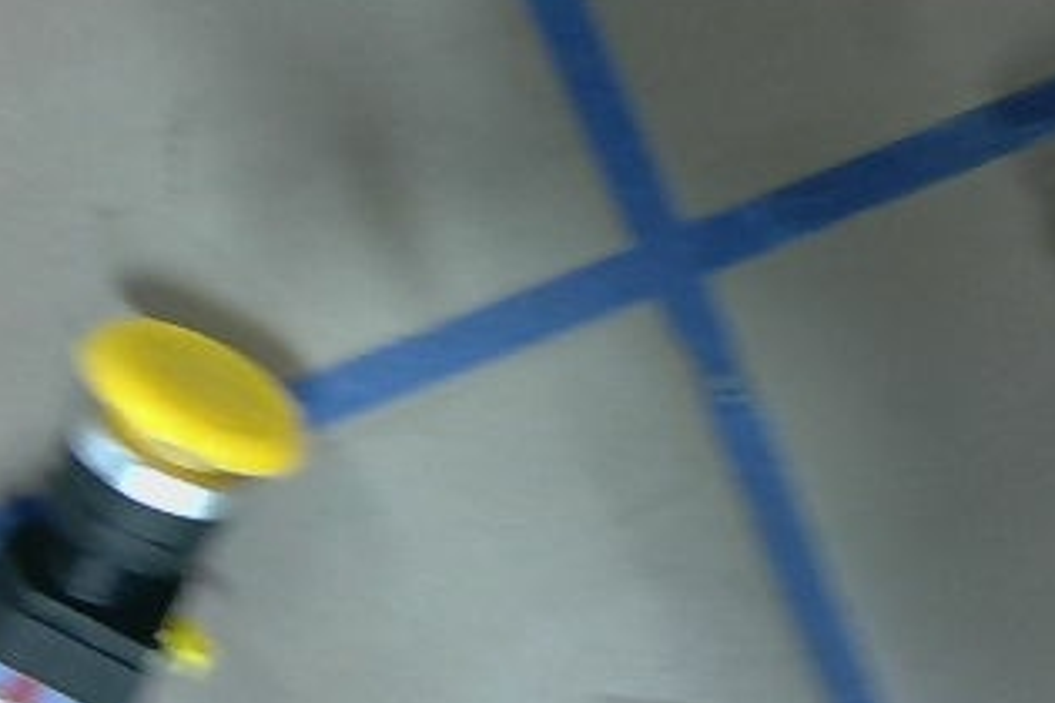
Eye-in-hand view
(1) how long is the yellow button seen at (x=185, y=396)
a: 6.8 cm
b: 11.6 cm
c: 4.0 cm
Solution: c: 4.0 cm
